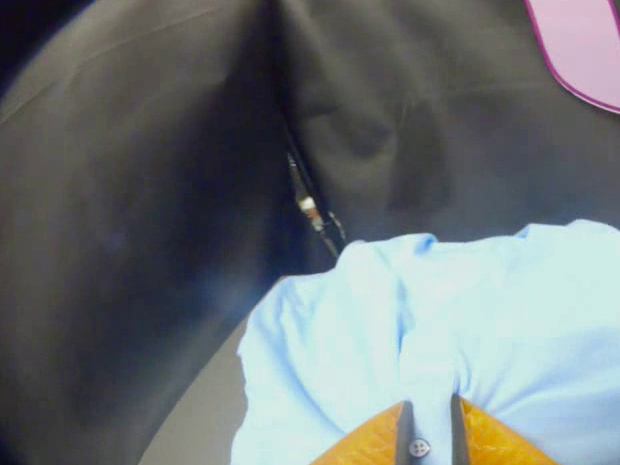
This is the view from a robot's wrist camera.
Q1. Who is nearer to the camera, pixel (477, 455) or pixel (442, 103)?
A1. pixel (477, 455)

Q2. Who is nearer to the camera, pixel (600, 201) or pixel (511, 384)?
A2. pixel (511, 384)

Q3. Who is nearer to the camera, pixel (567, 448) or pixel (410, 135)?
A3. pixel (567, 448)

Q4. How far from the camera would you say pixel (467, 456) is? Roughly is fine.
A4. 70 millimeters

